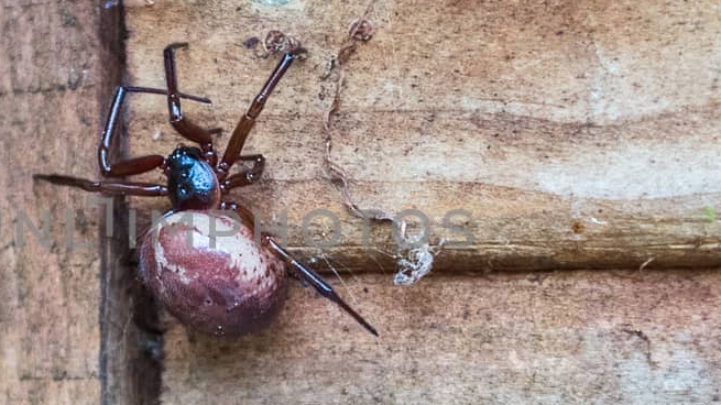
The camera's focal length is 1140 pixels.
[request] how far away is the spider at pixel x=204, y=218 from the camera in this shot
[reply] Roughly 3.5 inches.
